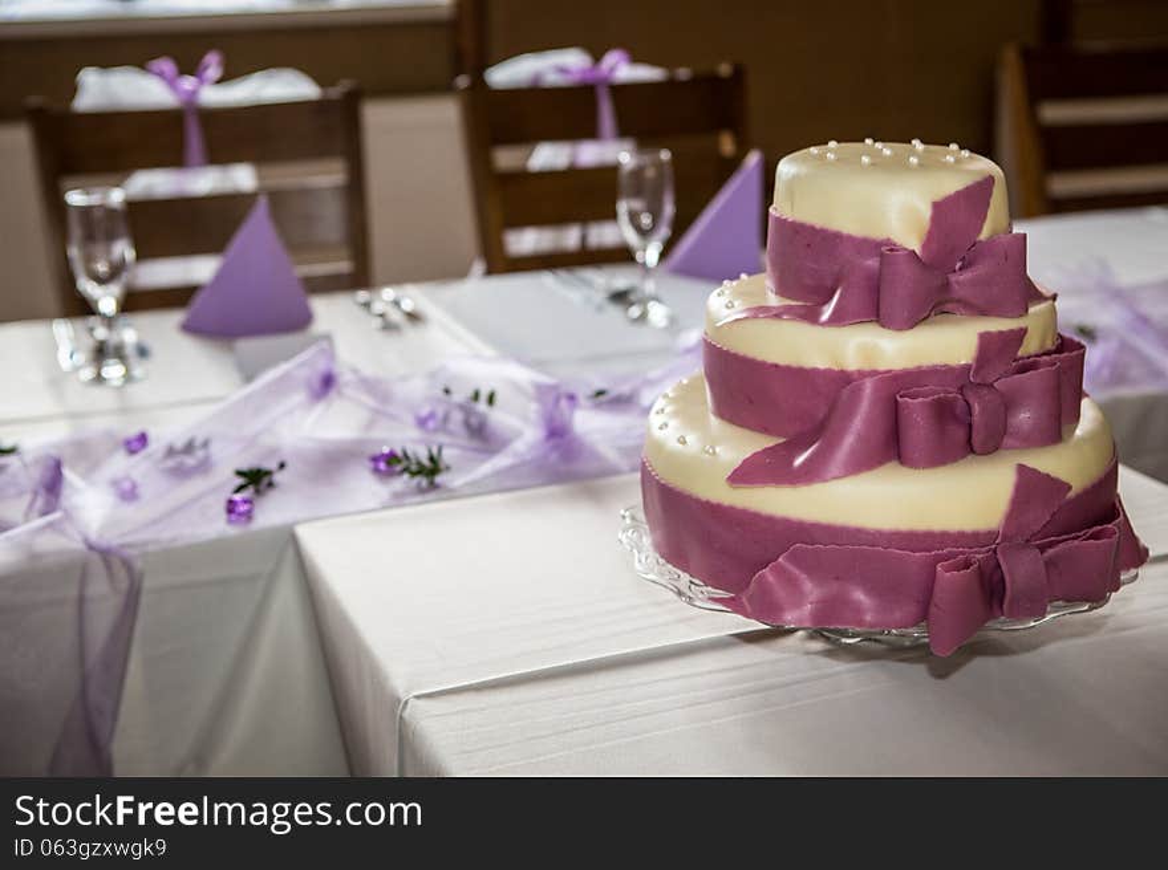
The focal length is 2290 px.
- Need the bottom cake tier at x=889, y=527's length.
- 0.29 metres
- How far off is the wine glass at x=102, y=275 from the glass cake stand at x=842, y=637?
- 0.95 metres
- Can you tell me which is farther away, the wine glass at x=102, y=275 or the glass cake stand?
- The wine glass
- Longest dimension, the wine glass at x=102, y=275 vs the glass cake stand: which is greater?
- The glass cake stand
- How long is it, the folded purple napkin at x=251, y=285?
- 0.14 metres
